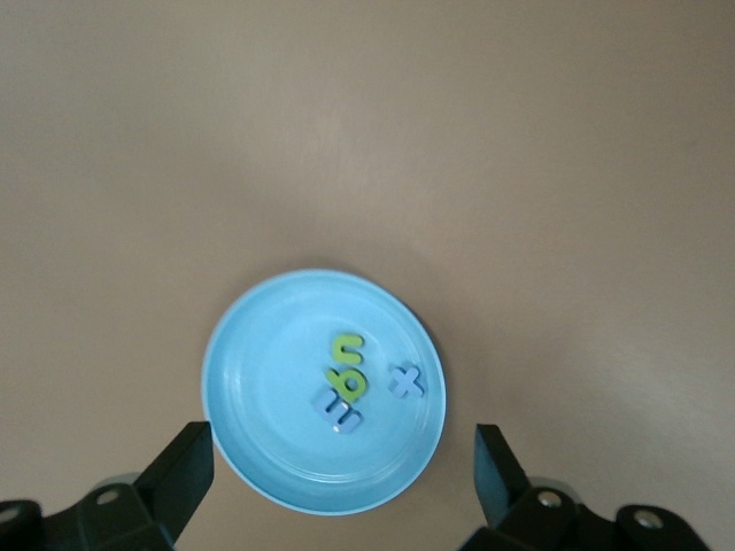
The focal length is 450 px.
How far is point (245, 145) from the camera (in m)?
0.38
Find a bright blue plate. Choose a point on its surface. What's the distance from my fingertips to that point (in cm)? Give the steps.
Where the fingertips would meet: pixel (343, 448), depth ≈ 16.4 cm
Bright blue plate: pixel (323, 454), depth ≈ 37.6 cm
Forward = object depth - fingertip depth = 37.6 - 16.4 = 21.2 cm
Right of the fingertips ≈ -3.0 cm
Down from the fingertips ≈ 8.5 cm
Straight-line distance = √(forward² + right² + down²) = √(21.2² + (-3.0)² + 8.5²) = 23.0 cm
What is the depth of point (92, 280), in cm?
40.8
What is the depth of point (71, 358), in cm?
41.6
